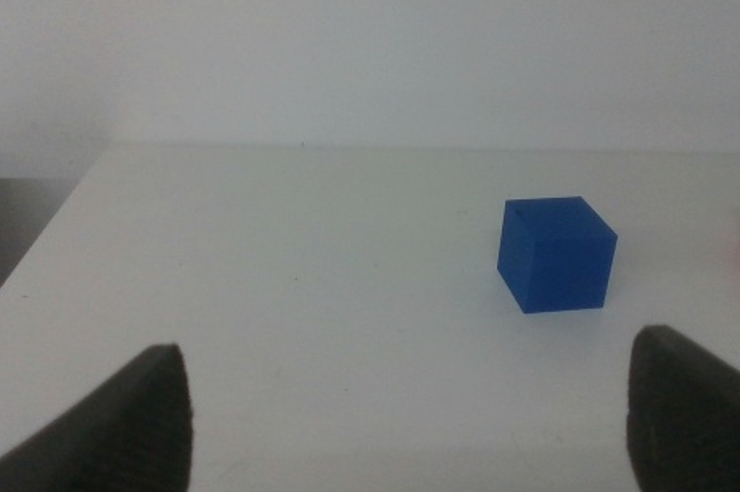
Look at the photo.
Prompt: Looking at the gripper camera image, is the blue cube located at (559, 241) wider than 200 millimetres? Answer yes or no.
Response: No.

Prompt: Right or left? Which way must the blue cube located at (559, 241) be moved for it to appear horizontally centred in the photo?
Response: Left.

